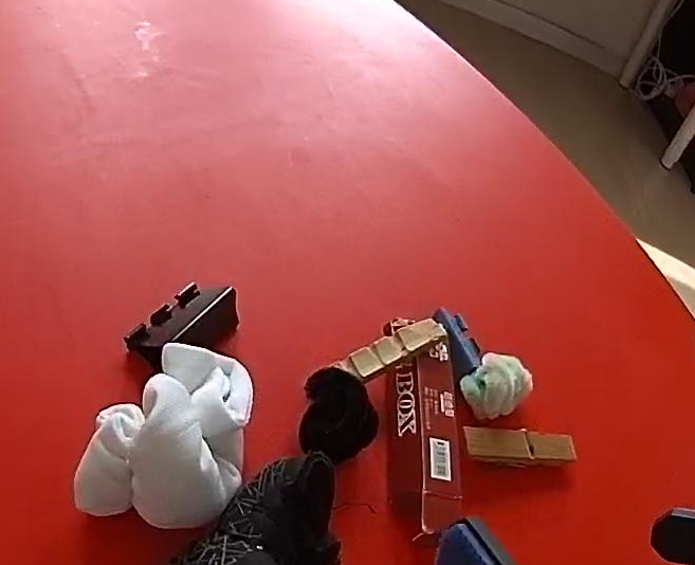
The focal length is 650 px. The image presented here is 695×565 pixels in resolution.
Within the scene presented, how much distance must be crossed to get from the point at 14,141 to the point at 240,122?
124 mm

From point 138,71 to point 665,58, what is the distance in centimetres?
203.1

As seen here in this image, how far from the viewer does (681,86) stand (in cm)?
180.9

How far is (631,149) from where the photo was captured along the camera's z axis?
170.2 centimetres

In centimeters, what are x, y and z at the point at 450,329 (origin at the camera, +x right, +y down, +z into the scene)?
(4.4, 1.9, 27.5)

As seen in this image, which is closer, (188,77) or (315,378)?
(315,378)

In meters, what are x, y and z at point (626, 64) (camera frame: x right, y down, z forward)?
(0.985, -0.735, 1.990)

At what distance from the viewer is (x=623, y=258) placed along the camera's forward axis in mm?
388

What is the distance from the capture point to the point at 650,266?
39.6 cm

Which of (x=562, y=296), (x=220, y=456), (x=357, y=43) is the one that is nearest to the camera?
(x=220, y=456)

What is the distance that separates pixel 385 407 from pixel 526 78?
1.711 meters

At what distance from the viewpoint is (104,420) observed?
0.178 meters

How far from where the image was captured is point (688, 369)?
34.1 centimetres

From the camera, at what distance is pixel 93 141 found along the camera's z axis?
0.307m

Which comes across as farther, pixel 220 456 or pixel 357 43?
pixel 357 43

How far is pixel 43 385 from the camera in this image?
210mm

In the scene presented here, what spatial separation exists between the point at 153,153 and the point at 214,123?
4.6 centimetres

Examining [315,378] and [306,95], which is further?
[306,95]

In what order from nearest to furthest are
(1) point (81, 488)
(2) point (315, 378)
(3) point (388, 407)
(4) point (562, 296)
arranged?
(1) point (81, 488) < (2) point (315, 378) < (3) point (388, 407) < (4) point (562, 296)

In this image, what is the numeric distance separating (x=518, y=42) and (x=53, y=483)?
6.727 feet

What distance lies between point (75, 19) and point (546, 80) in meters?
1.658

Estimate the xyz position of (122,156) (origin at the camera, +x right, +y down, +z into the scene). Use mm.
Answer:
(-109, -64, 305)

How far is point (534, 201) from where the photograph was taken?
392mm
